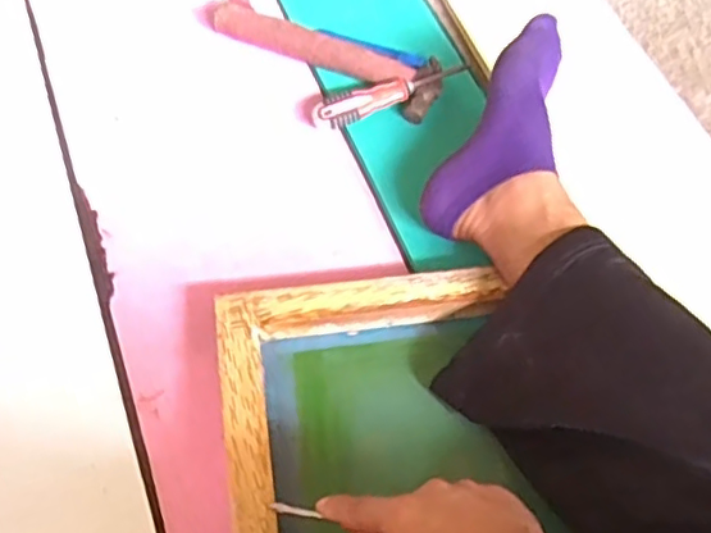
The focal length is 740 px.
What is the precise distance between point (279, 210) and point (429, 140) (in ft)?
0.56

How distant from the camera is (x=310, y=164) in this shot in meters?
0.75

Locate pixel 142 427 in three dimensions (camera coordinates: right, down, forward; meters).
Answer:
(-0.174, 0.131, 0.602)

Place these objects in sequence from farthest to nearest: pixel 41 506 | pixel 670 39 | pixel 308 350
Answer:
1. pixel 670 39
2. pixel 308 350
3. pixel 41 506

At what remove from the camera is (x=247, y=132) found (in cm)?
76.2

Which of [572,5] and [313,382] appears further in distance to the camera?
[572,5]

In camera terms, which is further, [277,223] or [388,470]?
[277,223]

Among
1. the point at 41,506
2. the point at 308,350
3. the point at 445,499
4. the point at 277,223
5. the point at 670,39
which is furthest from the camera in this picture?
the point at 670,39

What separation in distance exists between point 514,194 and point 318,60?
284 mm

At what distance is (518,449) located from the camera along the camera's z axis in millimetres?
583

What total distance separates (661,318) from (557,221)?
12.0cm

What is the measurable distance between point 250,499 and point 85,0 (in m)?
0.59

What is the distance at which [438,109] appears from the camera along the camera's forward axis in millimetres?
767

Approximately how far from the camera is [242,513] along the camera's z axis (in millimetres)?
537

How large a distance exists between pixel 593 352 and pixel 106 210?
0.45 metres

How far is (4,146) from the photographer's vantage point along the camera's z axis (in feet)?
2.38

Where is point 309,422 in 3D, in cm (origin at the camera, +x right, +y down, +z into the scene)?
(-3.8, 13.0, 61.4)

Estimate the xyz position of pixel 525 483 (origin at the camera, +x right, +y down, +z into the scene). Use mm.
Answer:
(134, 171, 580)

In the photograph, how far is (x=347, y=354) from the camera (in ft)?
2.13

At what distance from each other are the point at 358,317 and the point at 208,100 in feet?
0.99

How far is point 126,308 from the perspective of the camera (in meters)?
0.65

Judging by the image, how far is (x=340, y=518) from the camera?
510mm

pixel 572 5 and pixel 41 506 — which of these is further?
pixel 572 5
